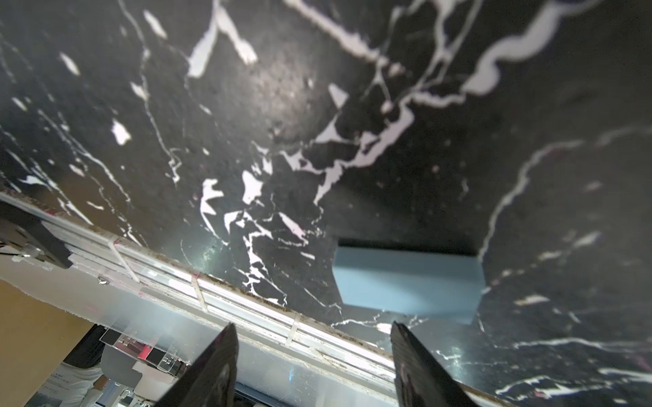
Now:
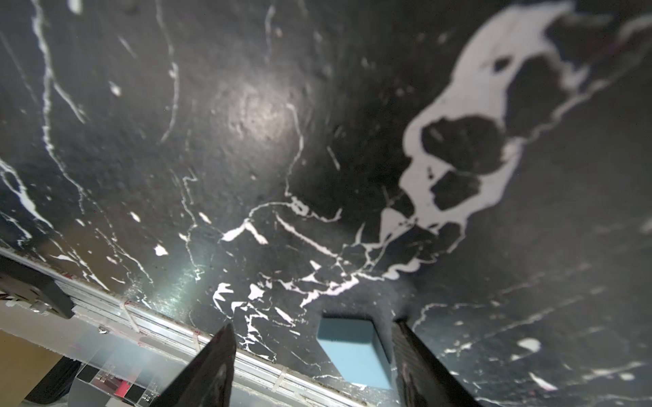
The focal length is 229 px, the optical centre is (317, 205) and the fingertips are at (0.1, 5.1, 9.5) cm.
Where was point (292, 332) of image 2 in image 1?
[304, 255]
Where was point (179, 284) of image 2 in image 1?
[158, 195]
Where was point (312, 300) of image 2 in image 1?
[333, 186]
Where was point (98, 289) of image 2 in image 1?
[84, 226]
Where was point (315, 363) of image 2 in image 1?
[334, 303]
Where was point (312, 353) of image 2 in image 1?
[330, 287]
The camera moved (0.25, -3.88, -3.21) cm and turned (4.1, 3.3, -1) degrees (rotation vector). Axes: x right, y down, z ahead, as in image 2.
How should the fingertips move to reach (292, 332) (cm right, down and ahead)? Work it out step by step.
Same point in image 1: (304, 255)
Lens distortion: small, but non-square pixels can throw off triangulation
Depth: about 12.5 cm
Right of the camera: about -1.4 cm
Down from the camera: about 6.5 cm
Offset = (right, down, depth) - fingertips = (-1.4, 6.5, 12.5) - (0.1, 5.1, 9.5) = (-1.5, 1.4, 3.0) cm
If I closed now, would that point be between the fingertips? no
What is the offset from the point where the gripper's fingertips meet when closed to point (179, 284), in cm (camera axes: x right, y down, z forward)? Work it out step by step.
Same point in image 1: (158, 195)
Lens distortion: small
Corrected for the turn = (158, 195) rotated by (-4.1, -3.3, 1) degrees = (138, 208)
Disparity in y = 208 - 284 = -76 px
Pixels from centre = 208 - 205 = 3 px
Depth = (focal length * move down - pixels from centre * move ahead) / disparity = (229 * (-3.88) - 3 * (-3.21)) / (-76) = (-888.52 - (-9.63)) / (-76) = -878.89 / (-76) = 11.6 cm
Right of the camera: about -7.0 cm
Down from the camera: about 3.7 cm
Offset = (right, down, depth) - fingertips = (-7.0, 3.7, 11.6) - (0.1, 5.1, 9.5) = (-7.1, -1.4, 2.1) cm
If I closed now, would that point be between the fingertips? no
